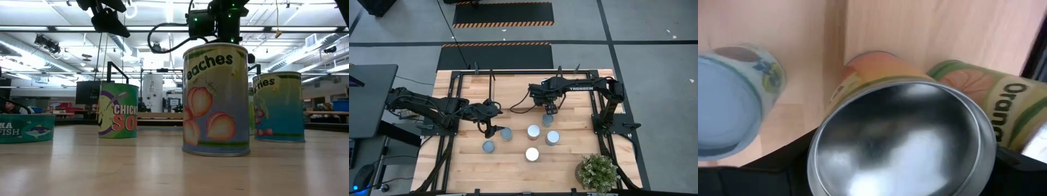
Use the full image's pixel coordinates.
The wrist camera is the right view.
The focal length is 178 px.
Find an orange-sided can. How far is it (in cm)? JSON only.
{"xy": [901, 142], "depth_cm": 7.7}
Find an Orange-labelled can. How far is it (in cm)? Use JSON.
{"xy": [1003, 101], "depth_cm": 10.4}
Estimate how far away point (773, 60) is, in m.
0.16
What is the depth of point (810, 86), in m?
0.19
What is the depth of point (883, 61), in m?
0.10
